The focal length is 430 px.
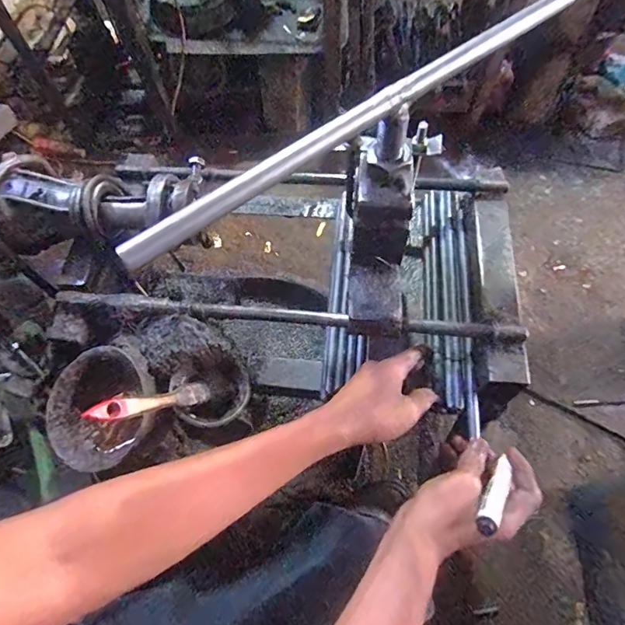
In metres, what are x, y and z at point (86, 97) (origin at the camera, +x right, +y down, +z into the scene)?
(-0.882, -0.839, 1.657)

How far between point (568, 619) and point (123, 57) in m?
2.072

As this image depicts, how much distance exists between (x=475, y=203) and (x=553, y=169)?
47.73 inches

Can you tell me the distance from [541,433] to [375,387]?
2.908ft

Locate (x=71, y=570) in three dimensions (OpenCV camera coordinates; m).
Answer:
(-0.165, 0.175, 0.297)

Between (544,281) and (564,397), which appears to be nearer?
(564,397)

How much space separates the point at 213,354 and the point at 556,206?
136.2cm

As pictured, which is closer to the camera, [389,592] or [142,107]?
[389,592]

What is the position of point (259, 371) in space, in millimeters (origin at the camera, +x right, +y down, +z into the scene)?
(-67, 73, 546)

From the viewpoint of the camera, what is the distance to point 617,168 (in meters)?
1.531

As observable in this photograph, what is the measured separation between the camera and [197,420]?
0.479 m

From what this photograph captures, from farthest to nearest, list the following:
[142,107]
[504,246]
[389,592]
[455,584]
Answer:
[142,107]
[455,584]
[504,246]
[389,592]

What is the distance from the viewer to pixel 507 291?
485 millimetres

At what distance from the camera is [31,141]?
5.219 feet

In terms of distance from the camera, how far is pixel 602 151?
5.100ft

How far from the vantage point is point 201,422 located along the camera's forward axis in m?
0.477

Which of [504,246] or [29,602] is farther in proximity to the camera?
[504,246]

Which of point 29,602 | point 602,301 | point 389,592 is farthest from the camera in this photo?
point 602,301

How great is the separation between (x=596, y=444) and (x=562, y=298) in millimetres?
420

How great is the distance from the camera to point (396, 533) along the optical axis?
15.44 inches

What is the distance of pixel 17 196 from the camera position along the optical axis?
483 millimetres

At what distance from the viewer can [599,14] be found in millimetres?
1262

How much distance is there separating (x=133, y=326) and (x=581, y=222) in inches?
56.27
